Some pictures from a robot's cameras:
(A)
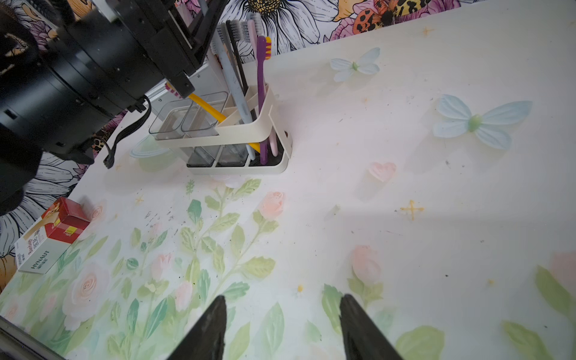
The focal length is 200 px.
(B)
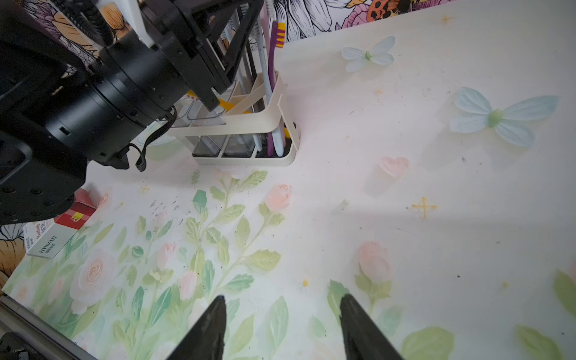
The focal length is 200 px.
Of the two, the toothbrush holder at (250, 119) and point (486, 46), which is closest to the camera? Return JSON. {"result": "toothbrush holder at (250, 119)"}
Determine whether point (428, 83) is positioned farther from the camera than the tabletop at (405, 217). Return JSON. {"result": true}
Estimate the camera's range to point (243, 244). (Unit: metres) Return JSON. {"result_m": 0.313}
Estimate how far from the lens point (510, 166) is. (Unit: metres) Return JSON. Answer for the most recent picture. {"result_m": 0.244}
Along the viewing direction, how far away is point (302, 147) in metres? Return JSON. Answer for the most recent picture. {"result_m": 0.359}
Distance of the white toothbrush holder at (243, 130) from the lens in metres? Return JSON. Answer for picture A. {"result_m": 0.289}
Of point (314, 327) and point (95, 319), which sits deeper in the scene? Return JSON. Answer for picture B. {"result": "point (95, 319)"}
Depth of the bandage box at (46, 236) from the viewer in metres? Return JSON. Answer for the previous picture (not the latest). {"result_m": 0.433}
